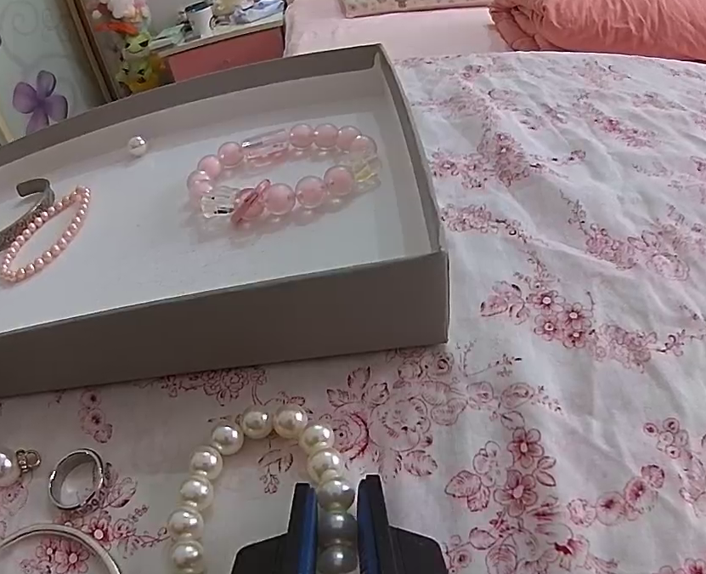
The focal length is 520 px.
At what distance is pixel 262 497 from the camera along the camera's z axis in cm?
12.6

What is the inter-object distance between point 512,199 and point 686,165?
103 millimetres

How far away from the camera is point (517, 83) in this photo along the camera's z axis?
304 mm

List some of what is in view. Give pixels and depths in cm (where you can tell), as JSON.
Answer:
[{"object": "single pearl", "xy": [2, 467], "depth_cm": 13.4}, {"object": "floral bedspread", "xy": [679, 343], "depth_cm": 14.3}, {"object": "ring", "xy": [76, 479]}, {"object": "white pearl bracelet", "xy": [203, 495]}, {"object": "grey box", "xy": [136, 333], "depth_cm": 14.3}]

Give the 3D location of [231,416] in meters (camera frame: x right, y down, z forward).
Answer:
(-0.036, 0.037, 0.147)

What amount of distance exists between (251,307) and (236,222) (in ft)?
0.28

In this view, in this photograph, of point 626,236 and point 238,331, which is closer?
point 238,331

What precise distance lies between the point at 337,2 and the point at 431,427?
1.93 m

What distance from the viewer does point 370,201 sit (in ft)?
0.70

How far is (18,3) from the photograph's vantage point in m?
1.41

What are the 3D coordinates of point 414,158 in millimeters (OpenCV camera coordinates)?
(22, -47, 185)

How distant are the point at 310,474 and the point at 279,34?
1867 mm

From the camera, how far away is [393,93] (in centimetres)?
24.4

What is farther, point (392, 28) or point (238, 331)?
point (392, 28)

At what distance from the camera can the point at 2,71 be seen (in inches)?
52.76

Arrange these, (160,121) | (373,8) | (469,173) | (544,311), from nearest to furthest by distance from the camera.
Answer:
(544,311) < (469,173) < (160,121) < (373,8)

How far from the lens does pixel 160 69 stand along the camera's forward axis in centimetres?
186.1

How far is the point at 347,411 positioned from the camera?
143 mm
